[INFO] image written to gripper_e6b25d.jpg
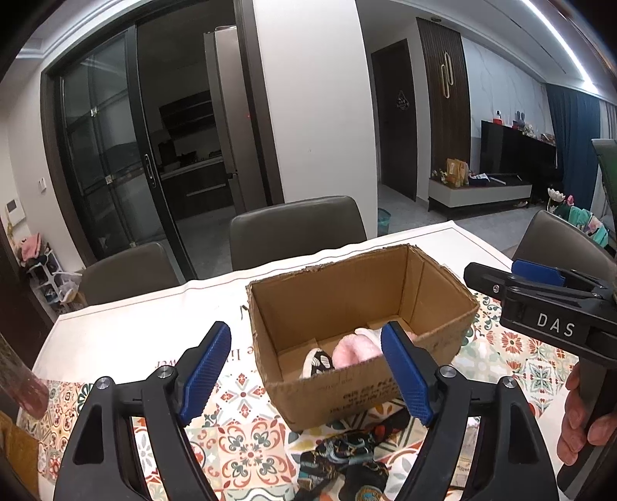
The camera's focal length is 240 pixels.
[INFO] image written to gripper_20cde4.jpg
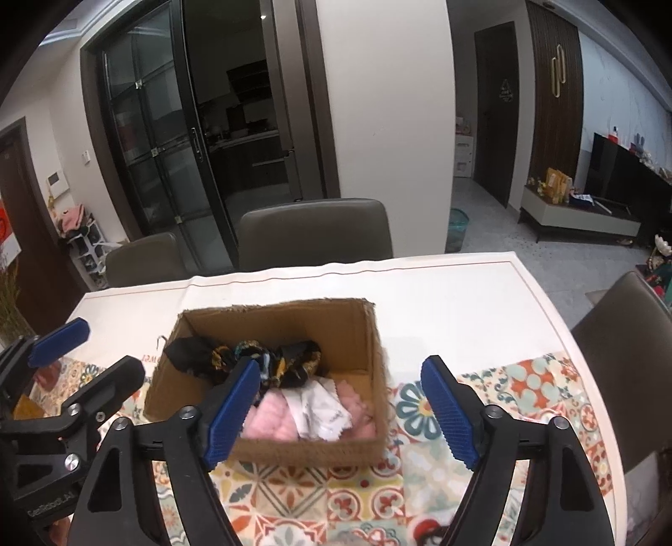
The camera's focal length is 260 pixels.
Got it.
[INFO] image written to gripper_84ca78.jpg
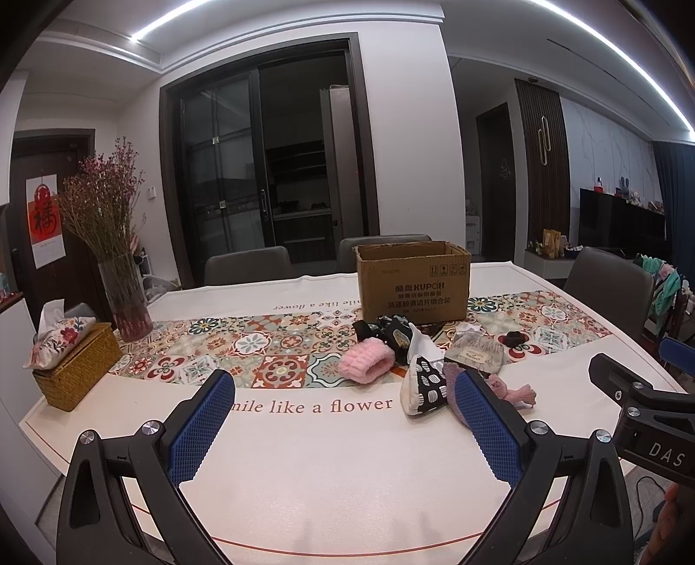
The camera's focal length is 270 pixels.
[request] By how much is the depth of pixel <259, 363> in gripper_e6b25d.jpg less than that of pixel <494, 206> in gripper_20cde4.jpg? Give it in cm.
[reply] 213.1 centimeters
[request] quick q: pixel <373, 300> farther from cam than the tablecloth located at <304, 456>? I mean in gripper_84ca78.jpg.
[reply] Yes
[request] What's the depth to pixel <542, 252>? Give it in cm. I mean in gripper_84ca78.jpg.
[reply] Roughly 214.8 centimeters
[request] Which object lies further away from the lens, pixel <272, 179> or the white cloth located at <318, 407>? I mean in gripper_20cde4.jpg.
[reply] Pixel <272, 179>
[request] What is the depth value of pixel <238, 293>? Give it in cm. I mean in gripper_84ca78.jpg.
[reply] Roughly 86.8 centimeters
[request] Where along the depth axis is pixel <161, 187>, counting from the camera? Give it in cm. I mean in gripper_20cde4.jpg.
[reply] Roughly 130.9 centimeters
